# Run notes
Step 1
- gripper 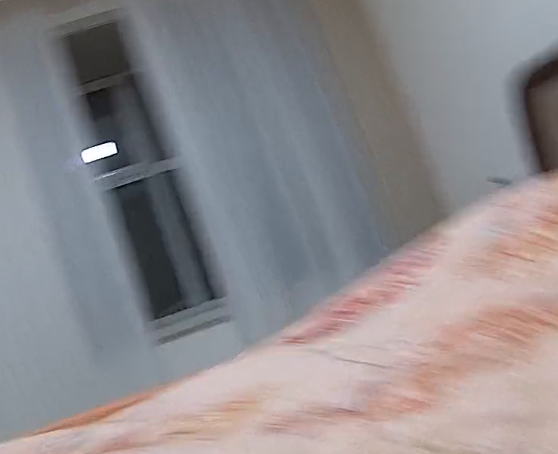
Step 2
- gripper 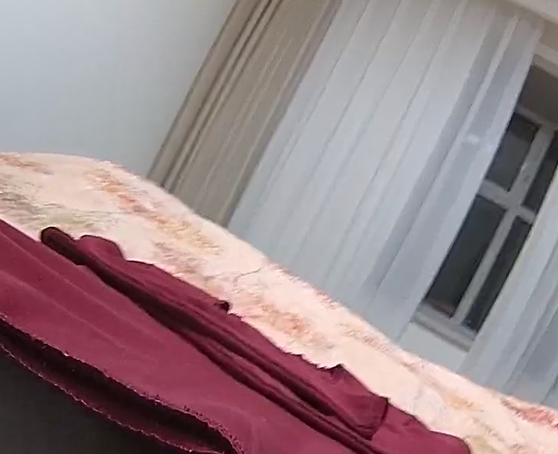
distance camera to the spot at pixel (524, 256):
2.88 meters
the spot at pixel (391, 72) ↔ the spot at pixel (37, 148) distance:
1.91 meters
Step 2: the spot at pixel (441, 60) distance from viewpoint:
3.07 meters
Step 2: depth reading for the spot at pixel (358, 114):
3.14 meters
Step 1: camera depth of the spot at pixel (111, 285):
2.53 meters
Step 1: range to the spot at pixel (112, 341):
2.48 meters
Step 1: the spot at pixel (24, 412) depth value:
2.33 meters
